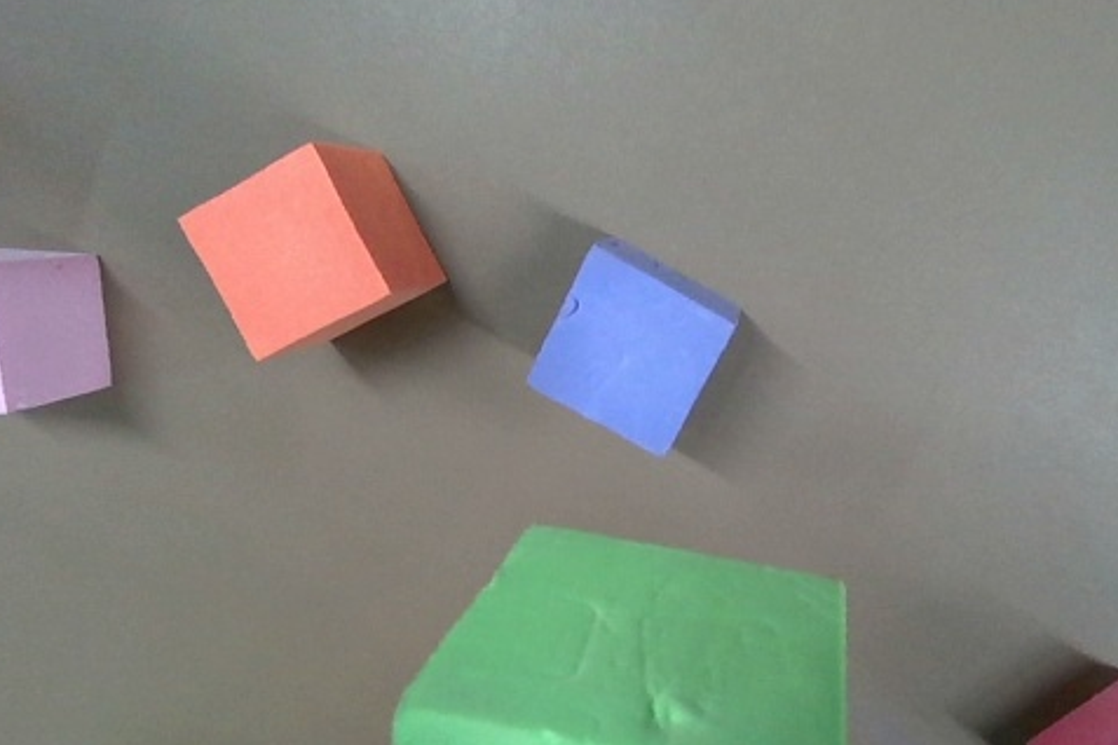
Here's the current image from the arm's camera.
> If a printed copy of the photo were rotated by 180 degrees once, where would the red block at (315, 249) be, left or right?
right
> Measuring sideways from the red block at (315, 249), which edge of the frame, left or right, could a ruler reach in the shortest distance?
left
